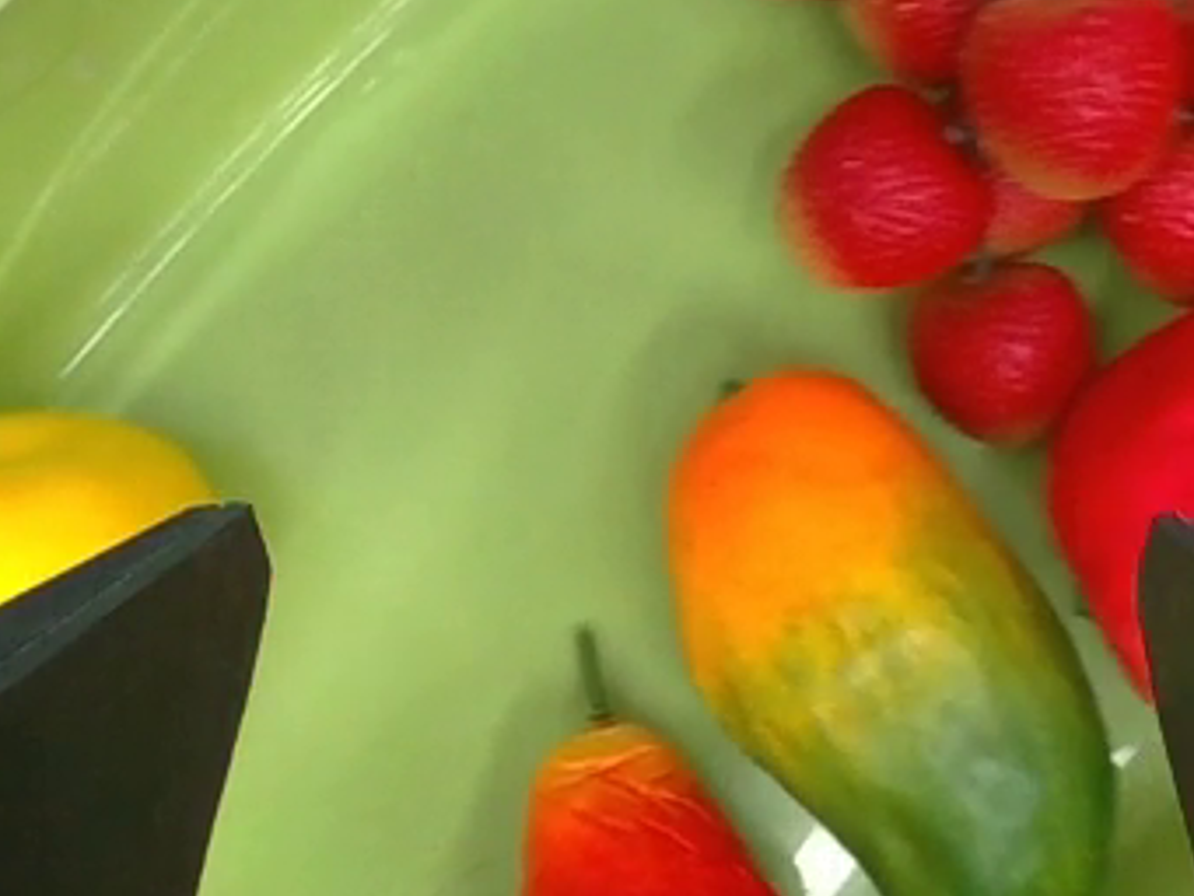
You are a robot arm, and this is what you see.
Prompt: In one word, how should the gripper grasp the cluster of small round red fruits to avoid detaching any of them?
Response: Gently

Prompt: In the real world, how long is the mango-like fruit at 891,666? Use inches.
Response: Around 4.3 in

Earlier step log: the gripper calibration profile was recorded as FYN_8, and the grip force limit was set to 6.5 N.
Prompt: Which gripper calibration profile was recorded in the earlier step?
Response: Profile FYN_8

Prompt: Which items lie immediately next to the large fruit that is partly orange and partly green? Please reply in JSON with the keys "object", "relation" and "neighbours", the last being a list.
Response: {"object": "orange and green fruit", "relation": "next to", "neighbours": ["cluster of small red fruits", "large red item at the right edge", "red-orange item with a stem"]}

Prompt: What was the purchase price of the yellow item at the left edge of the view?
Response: The price of the yellow item cannot be determined from the photo.

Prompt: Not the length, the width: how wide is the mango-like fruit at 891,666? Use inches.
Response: Around 2.3 in

